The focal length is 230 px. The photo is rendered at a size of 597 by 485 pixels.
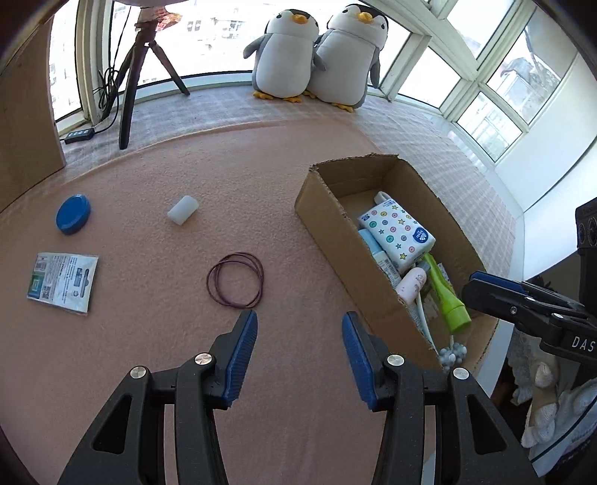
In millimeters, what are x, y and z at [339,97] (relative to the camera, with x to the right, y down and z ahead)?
(92, -366, 443)

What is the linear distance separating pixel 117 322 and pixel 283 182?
0.791 feet

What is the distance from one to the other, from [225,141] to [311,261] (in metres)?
0.212

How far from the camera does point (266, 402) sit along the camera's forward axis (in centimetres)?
15.8

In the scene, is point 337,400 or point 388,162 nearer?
point 337,400

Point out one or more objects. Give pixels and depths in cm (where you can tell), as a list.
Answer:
- spotted tissue pack (397,235): 22.2 cm
- sachet (62,282)
- cardboard box (328,220): 20.9 cm
- white cap (182,210): 20.5 cm
- dark rubber bands (236,280)
- blue lid (73,213)

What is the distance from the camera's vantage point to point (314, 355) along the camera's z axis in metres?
0.190

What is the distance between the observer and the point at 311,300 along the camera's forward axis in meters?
0.214

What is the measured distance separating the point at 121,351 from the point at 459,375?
225 mm

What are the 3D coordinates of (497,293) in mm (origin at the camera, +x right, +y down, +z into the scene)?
(123, 25, 103)

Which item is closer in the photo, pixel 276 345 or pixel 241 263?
pixel 276 345

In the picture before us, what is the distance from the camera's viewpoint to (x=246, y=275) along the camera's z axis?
0.207 meters

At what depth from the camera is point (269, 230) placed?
0.238m

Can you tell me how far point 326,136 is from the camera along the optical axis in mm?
368

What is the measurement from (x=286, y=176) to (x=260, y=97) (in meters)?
0.247

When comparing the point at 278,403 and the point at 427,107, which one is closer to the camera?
the point at 278,403

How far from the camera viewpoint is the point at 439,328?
23.6cm

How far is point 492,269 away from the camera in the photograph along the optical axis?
1.214ft
